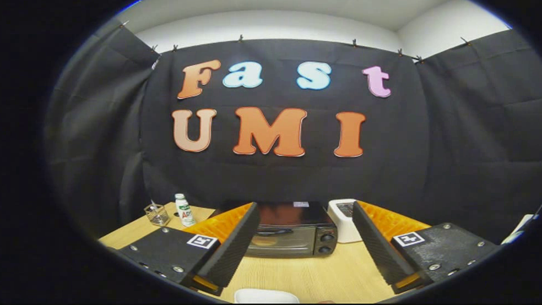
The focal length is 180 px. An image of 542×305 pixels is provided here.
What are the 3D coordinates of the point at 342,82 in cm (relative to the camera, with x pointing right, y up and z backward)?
(36.8, 42.5, -82.9)

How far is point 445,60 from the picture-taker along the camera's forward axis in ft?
1.746

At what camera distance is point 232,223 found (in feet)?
0.383

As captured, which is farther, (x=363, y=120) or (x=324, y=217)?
(x=363, y=120)

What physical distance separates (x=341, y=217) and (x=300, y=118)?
558 mm

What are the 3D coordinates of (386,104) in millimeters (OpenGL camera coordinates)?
(629, 302, -813)

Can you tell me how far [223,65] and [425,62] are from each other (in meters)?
1.310

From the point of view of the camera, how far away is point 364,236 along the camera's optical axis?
0.348 ft

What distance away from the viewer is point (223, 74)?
35.19 inches

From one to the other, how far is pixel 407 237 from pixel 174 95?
1183 millimetres

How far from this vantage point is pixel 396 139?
2.665ft

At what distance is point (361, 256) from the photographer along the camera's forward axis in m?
0.455

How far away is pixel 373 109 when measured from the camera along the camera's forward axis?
0.821 metres

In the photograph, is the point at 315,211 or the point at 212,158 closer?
the point at 315,211

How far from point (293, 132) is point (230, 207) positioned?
0.495 meters

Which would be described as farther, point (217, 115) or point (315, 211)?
point (217, 115)

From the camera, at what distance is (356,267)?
1.302ft

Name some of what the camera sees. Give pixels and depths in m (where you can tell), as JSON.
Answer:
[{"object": "white boxy appliance", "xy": [343, 218], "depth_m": 0.531}, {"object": "toaster oven", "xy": [293, 234], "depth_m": 0.449}, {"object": "small clear glass", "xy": [157, 213]}, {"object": "pale wooden table", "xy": [329, 276], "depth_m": 0.378}, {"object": "small white bottle", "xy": [185, 210], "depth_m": 0.623}]
